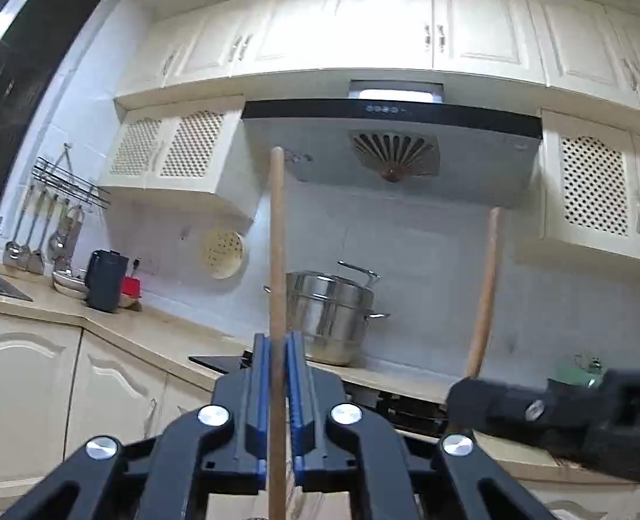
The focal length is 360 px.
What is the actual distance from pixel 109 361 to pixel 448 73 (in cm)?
136.2

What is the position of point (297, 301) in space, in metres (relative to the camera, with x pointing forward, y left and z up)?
(1.014, 0.064, -0.118)

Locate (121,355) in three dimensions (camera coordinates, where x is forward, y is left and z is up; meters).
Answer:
(0.909, 0.569, -0.283)

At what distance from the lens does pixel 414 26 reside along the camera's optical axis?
102.9cm

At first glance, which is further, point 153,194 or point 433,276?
point 153,194

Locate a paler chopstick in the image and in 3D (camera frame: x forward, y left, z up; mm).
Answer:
(278, 243), at (144, 17, 7)

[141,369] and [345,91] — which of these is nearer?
[141,369]

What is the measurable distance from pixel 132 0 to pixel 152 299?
1.67 meters

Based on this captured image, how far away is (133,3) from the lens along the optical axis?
4.616 feet

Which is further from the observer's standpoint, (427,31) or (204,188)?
(204,188)

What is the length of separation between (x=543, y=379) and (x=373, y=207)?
3.067 feet

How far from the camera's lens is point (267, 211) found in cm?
154.9

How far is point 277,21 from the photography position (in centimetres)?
123.4

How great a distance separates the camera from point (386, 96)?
1.07 m

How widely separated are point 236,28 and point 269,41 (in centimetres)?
23.8

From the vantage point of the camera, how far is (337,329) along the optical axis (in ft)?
3.28

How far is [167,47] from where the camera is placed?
56.88 inches

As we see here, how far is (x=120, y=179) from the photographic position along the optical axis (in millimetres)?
1466
